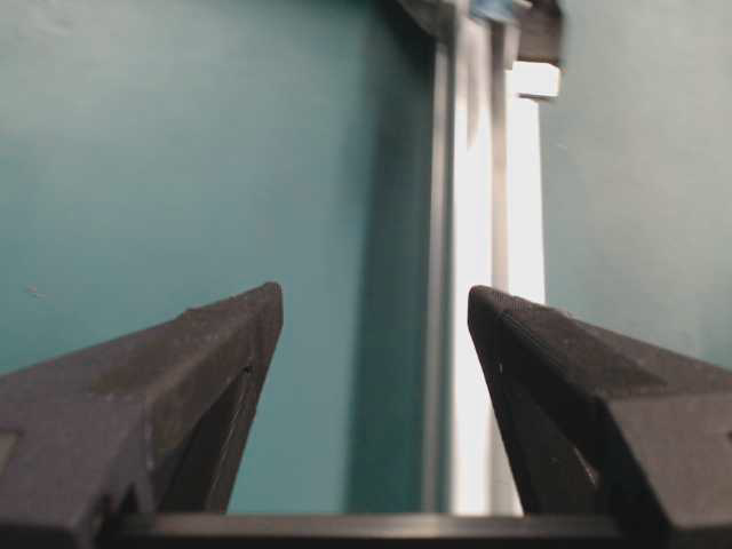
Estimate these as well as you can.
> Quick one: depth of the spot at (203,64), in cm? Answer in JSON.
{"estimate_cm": 27}
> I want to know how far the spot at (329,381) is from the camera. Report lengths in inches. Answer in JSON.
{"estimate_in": 9}
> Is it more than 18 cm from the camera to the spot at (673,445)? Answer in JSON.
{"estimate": false}
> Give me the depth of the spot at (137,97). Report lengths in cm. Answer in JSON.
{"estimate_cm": 25}
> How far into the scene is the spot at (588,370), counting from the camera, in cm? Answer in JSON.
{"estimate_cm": 10}
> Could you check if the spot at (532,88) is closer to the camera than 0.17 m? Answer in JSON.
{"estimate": false}
